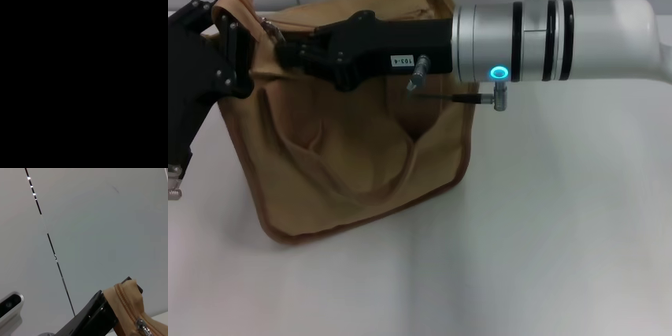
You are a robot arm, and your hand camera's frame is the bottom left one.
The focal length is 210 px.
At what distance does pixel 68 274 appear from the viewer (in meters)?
0.634

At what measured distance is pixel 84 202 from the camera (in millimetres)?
607

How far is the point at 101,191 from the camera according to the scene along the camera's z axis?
60.8cm

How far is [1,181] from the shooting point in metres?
0.568

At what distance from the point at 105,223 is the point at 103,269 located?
0.141 meters

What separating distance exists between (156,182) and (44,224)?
13.89 inches

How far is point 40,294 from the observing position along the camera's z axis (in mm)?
631

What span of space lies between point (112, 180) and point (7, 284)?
0.422 m

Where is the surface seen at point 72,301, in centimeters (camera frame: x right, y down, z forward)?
(-3.4, 15.2, 64.9)

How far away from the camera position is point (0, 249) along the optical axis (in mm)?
599

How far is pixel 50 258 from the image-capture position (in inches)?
24.40

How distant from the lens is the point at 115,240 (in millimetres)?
637

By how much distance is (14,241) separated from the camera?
60.0 cm

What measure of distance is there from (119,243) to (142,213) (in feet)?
0.374

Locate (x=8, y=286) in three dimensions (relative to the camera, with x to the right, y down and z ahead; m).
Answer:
(-0.212, 0.099, 0.617)

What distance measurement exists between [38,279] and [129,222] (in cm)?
31.7

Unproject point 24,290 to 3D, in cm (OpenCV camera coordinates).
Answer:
(-17.0, 10.9, 62.3)

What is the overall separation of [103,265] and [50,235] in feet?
0.591
